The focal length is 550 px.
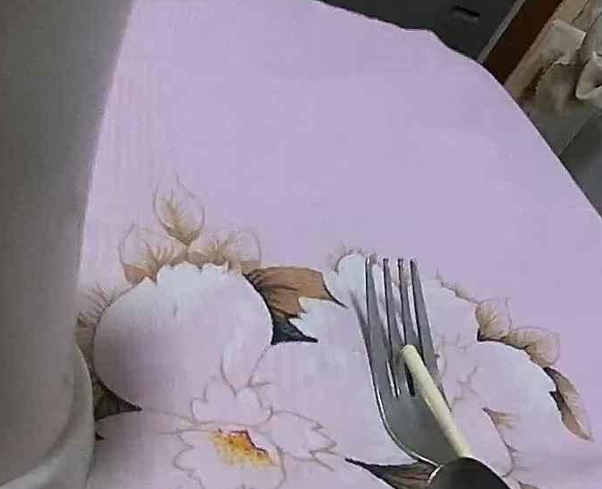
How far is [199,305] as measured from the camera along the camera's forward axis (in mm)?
157

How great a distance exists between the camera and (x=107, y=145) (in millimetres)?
203

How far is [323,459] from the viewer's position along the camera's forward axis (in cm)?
13.6

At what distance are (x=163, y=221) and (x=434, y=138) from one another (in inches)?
6.79

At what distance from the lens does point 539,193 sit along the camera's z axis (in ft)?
1.00

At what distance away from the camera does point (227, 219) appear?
0.639 ft

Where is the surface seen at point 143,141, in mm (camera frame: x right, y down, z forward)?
(-63, -43, 210)

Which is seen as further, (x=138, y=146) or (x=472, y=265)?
(x=472, y=265)

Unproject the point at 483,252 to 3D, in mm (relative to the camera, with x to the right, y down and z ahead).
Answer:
(81, 2, 237)

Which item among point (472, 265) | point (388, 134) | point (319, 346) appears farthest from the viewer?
point (388, 134)

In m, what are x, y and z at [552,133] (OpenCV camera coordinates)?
(0.420, -0.214, 0.868)

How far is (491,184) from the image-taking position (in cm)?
28.7

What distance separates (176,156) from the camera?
210 millimetres

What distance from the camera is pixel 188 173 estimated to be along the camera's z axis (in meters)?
0.21

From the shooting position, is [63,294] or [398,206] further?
[398,206]

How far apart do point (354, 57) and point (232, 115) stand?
0.13 metres

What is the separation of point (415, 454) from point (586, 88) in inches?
27.74

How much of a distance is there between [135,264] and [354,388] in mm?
78

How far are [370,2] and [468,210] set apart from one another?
0.94 meters

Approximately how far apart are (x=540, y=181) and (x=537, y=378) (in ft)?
0.55

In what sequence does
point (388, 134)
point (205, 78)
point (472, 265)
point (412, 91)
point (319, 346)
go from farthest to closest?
1. point (412, 91)
2. point (388, 134)
3. point (205, 78)
4. point (472, 265)
5. point (319, 346)

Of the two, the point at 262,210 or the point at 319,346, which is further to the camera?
the point at 262,210

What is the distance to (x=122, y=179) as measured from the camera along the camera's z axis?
193mm
